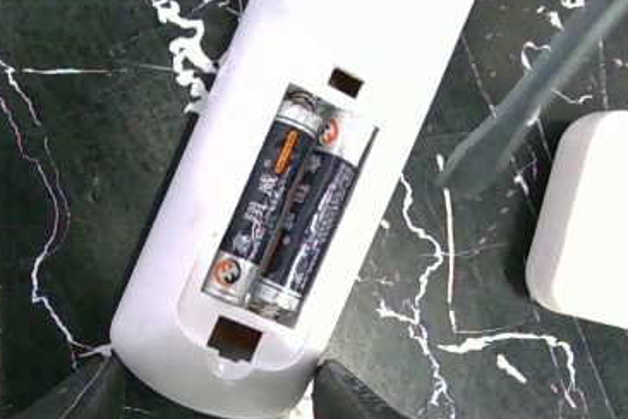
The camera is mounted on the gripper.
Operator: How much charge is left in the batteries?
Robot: I can't tell from a photo how much charge the batteries have left.
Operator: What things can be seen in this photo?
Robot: A white remote with its battery compartment open, two batteries inside it, a grey rod-like object, part of a white rounded object, and a dark marbled surface with white veins.
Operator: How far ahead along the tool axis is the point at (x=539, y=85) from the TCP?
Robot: 63 mm
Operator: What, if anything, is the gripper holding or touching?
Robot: It looks close to the end of the white remote, but a firm grip isn't clear.
